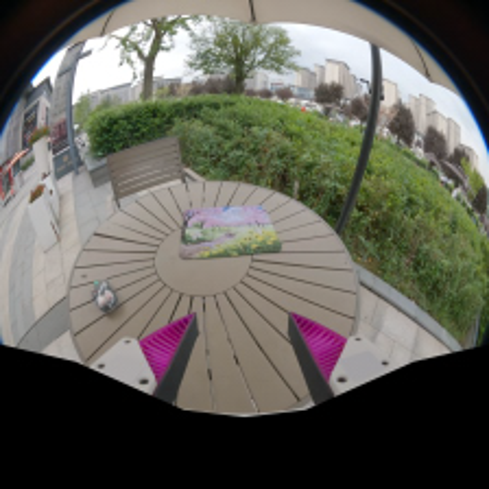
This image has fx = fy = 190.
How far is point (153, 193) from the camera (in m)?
0.685
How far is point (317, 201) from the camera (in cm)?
167.2
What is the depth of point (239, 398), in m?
0.241
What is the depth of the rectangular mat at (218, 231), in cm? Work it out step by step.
Physical span ≈ 26.5 cm
Opposite edges: (182, 231), (273, 231)
Span in the image = 273 − 182 = 91 px
Depth = focal length × physical span / span in the image = 190 × 26.5 / 91 = 55.3 cm
